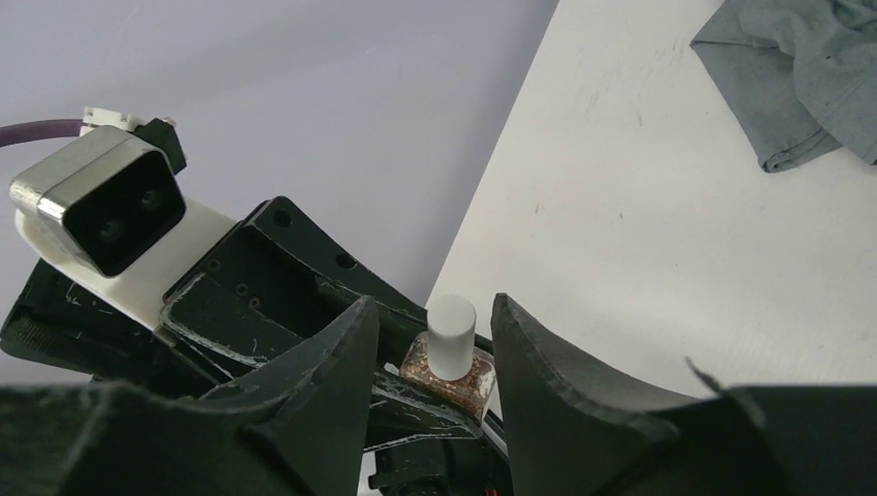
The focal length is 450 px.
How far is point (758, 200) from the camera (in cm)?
37.4
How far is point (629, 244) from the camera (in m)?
0.464
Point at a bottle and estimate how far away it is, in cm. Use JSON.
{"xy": [449, 367], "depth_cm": 15.3}
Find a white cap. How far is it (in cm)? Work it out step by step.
Position in the image: (452, 310)
Edges: (428, 337), (474, 337)
Apparent size = 474 - 428 = 46 px
Actual size ≈ 1.4 cm
Depth = focal length × actual size / apparent size = 450 × 1.4 / 46 = 13.7 cm
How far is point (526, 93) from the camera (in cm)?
70.5
